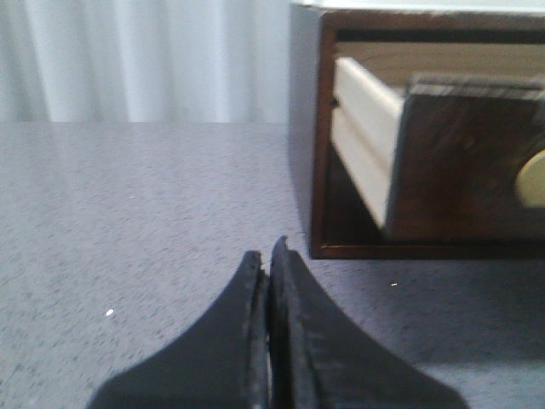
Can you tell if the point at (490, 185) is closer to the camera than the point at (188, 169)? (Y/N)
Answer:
Y
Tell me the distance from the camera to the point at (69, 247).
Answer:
around 394 mm
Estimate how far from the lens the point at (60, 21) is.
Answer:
around 691 mm
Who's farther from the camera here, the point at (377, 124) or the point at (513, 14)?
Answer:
the point at (513, 14)
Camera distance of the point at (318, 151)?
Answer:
around 335 mm
